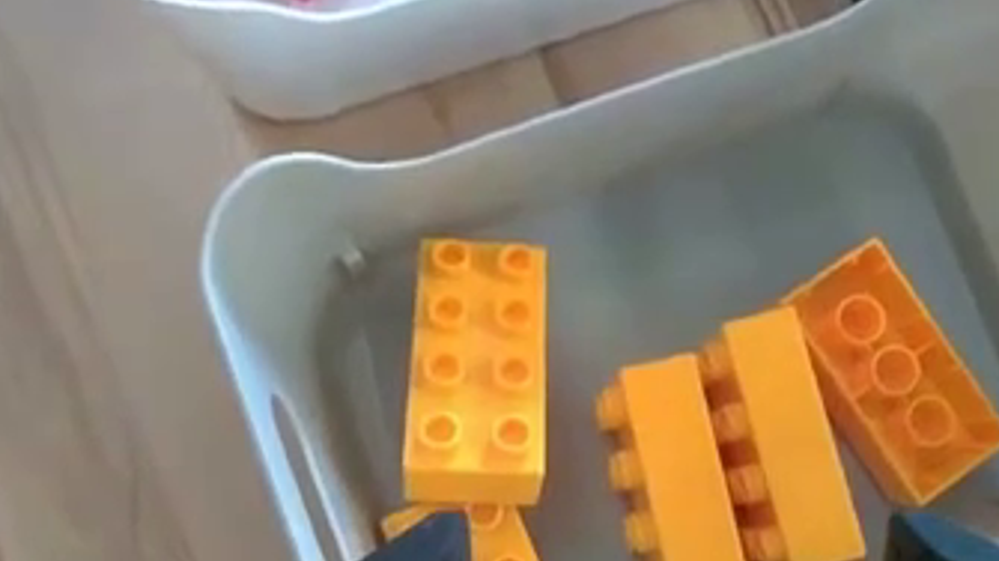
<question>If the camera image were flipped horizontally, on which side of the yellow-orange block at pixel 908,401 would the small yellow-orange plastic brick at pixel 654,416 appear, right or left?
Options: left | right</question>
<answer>right</answer>
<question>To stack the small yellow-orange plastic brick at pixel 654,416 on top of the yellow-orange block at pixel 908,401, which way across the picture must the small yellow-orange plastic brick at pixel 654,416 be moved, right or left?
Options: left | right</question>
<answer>right</answer>
